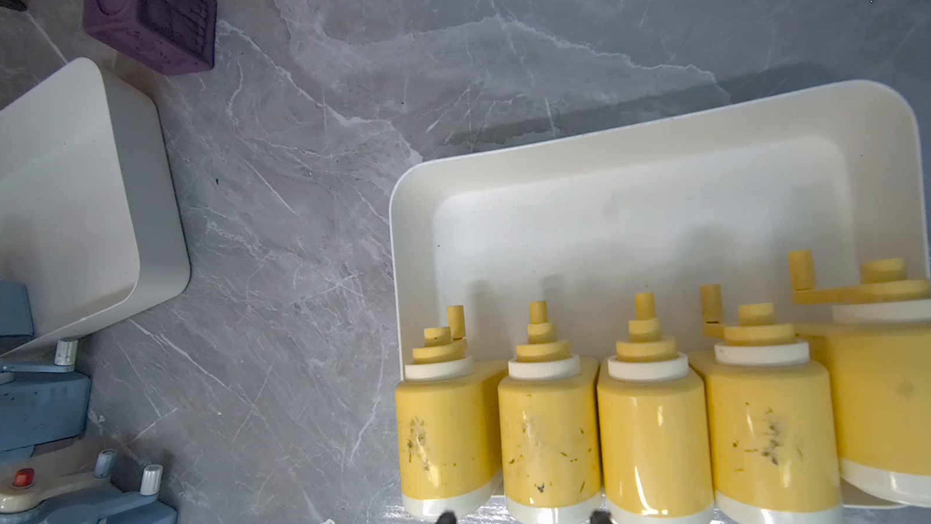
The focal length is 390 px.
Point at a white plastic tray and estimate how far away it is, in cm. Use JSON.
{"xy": [666, 206], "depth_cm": 24.1}
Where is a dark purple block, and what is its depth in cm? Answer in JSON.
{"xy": [147, 11], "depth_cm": 28.7}
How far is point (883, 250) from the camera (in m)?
0.20
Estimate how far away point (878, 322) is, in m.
0.15
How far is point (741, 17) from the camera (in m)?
0.23
